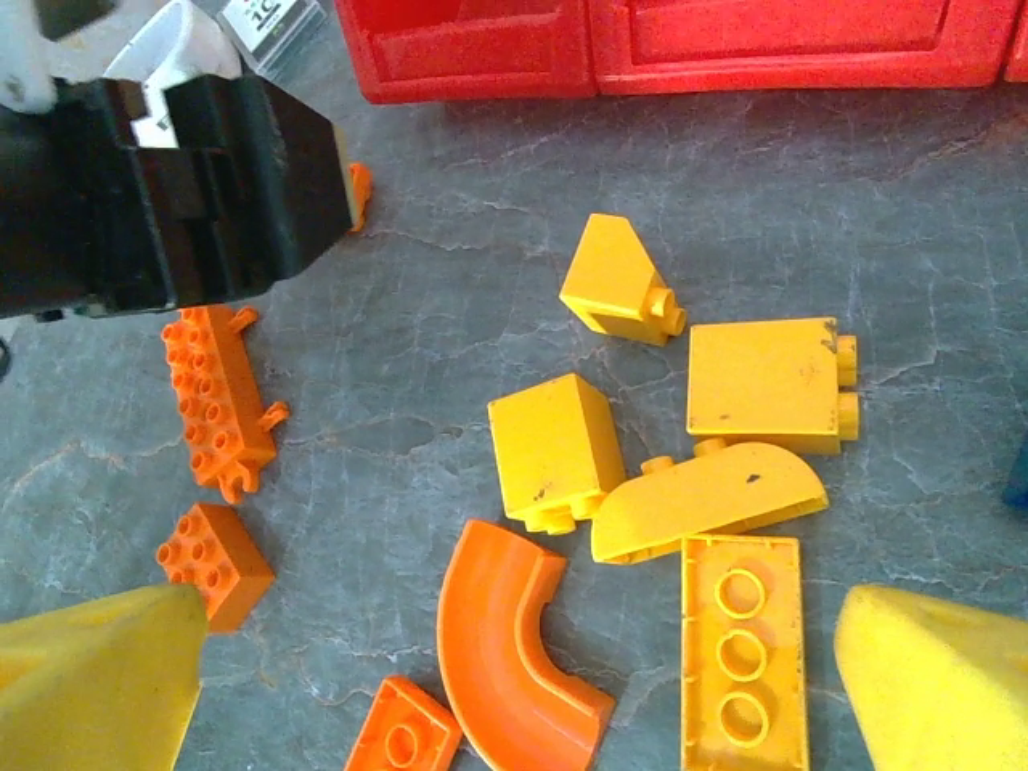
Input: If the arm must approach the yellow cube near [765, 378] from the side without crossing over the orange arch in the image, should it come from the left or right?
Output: right
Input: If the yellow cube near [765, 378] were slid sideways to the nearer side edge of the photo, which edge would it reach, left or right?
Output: right
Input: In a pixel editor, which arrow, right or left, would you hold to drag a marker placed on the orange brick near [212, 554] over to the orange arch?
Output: right
